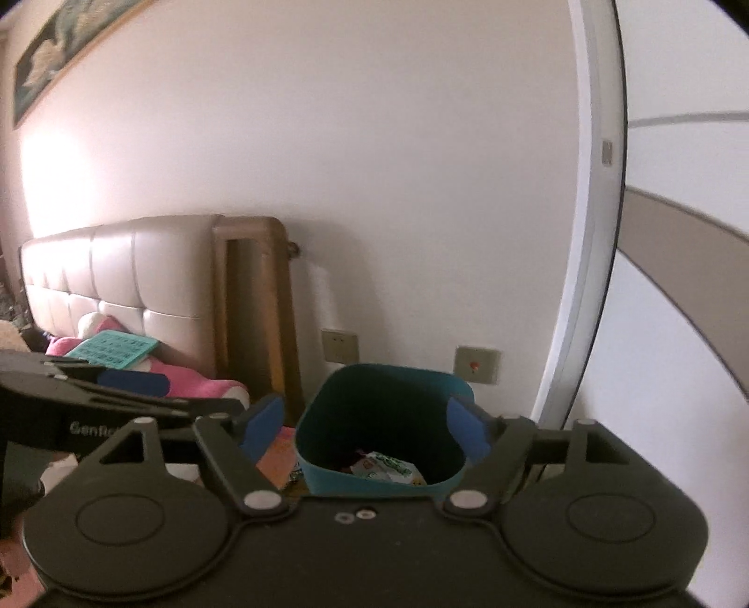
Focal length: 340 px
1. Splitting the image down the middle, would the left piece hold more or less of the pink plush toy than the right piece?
More
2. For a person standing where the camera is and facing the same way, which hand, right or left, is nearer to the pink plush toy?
Left
